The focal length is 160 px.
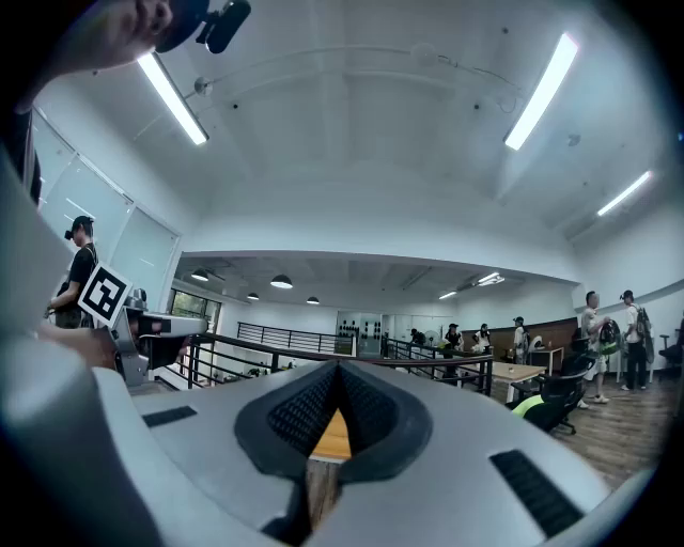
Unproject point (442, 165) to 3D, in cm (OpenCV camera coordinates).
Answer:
(154.4, -174.8, 190.7)

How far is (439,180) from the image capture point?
217.0 centimetres

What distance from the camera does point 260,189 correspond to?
2320mm

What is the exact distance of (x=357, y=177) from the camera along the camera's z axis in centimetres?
224.8

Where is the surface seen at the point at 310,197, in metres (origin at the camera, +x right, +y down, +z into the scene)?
(-0.446, -1.208, 2.178)

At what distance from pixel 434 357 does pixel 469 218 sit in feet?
8.555

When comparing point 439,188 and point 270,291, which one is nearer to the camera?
point 439,188

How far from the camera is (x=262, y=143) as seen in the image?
1.850m

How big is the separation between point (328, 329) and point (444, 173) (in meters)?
7.096

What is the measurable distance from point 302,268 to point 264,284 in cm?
272.5

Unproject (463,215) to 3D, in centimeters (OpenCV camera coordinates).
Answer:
(180.9, -96.2, 196.8)

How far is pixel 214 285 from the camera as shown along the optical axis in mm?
4875

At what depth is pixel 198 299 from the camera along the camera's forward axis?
18.167 ft

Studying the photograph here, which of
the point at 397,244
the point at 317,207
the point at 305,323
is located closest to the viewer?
the point at 397,244

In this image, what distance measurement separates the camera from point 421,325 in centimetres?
670.6

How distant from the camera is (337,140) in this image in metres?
1.872

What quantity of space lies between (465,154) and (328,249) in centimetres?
242.4

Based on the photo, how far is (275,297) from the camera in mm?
7548

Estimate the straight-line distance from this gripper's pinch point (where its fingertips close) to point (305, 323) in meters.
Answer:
7.884

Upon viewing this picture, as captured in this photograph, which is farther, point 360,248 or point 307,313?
point 307,313

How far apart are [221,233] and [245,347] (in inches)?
68.24

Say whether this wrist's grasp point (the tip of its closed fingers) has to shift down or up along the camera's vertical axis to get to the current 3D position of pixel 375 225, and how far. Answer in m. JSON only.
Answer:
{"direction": "up", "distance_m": 0.737}

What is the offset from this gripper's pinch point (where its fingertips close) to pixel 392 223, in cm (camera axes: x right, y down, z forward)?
(66.9, -77.5, 185.0)

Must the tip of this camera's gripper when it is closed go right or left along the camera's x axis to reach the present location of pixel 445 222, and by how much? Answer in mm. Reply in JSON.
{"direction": "right", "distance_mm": 1440}

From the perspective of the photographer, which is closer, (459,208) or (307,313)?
(459,208)

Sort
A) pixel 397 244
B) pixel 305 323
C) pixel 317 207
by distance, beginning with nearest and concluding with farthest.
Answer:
pixel 397 244 < pixel 317 207 < pixel 305 323

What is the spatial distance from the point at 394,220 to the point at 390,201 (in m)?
0.344
